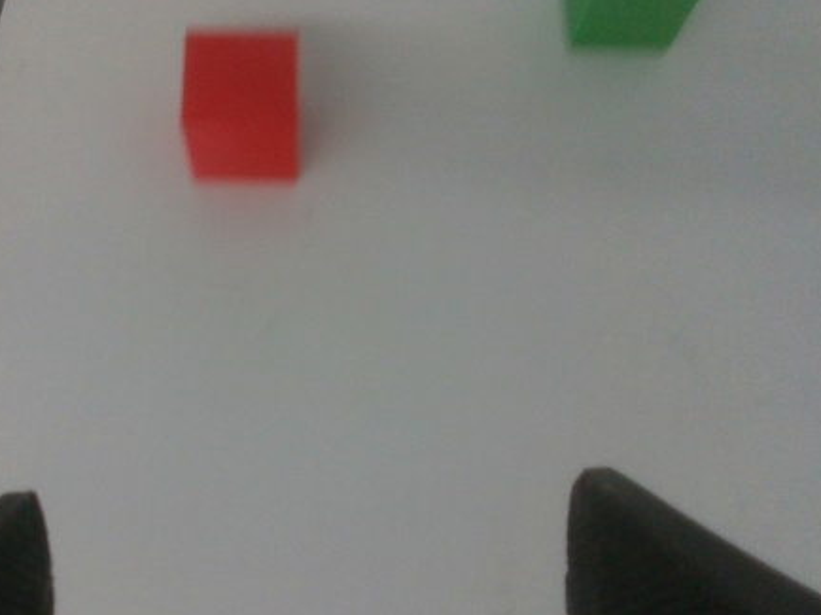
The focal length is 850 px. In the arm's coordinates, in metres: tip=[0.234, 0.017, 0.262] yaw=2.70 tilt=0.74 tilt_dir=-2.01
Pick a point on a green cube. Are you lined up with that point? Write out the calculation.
Green cube: at (623, 12)
Spot straight below the gripper: (318, 603)
Gap right in the picture ≈ 0.156 m
Gap up in the picture ≈ 0.256 m
Picture right, in the arm's axes = (cos(yaw), sin(yaw)) = (cos(2.70), sin(2.70)) = (-0.904, 0.427)
Picture up, in the arm's axes = (-sin(yaw), cos(yaw)) = (-0.427, -0.904)
Move = gap right × picture right + gap up × picture up = 0.156 × (-0.904, 0.427) + 0.256 × (-0.427, -0.904) = (-0.250, -0.165) m
Goal = tip + move = (0.234, 0.017) + (-0.250, -0.165) = (-0.016, -0.148) m
Distance to move = √((-0.250)² + (-0.165)²) = 0.300 m
Lined up (within 0.02 m)? 0.300 ≥ 0.02, so no
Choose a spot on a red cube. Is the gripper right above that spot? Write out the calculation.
Red cube: at (241, 65)
Spot straight below the gripper: (318, 603)
Gap right in the picture ≈ -0.021 m
Gap up in the picture ≈ 0.216 m
Picture right, in the arm's axes = (cos(yaw), sin(yaw)) = (cos(2.70), sin(2.70)) = (-0.904, 0.427)
Picture up, in the arm's axes = (-sin(yaw), cos(yaw)) = (-0.427, -0.904)
Move = gap right × picture right + gap up × picture up = -0.021 × (-0.904, 0.427) + 0.216 × (-0.427, -0.904) = (-0.073, -0.204) m
Goal = tip + move = (0.234, 0.017) + (-0.073, -0.204) = (0.161, -0.187) m
Distance to move = √((-0.073)² + (-0.204)²) = 0.217 m
Lined up (within 0.02 m)? 0.217 ≥ 0.02, so no
